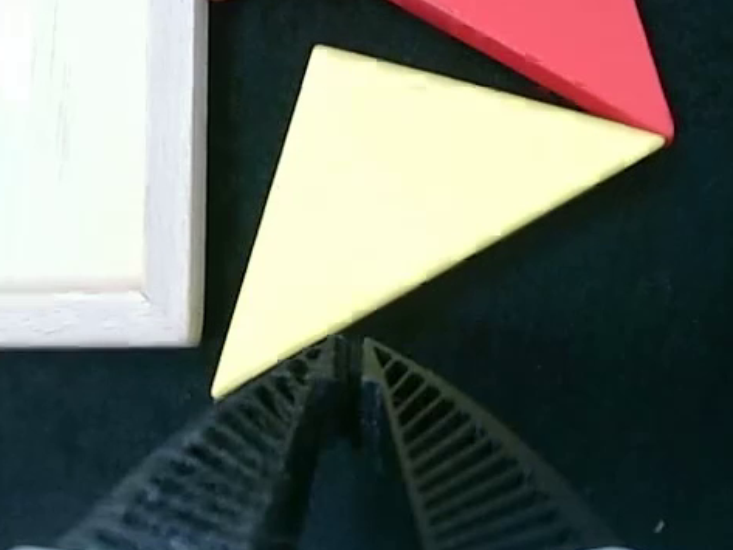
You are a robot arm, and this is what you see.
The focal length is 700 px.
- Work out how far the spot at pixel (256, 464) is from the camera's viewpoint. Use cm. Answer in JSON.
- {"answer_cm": 9.8}
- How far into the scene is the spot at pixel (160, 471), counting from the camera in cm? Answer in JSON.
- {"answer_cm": 9.7}
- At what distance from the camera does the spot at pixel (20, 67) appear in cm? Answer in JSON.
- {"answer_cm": 14.5}
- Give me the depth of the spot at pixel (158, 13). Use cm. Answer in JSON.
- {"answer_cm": 14.2}
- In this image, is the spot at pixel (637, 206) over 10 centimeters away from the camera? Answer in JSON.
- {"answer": true}
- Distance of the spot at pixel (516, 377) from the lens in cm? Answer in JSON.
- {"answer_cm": 13.7}
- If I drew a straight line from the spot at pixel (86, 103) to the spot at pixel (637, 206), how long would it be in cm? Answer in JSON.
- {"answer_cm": 11.2}
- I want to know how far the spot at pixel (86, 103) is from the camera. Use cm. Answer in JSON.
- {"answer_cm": 14.3}
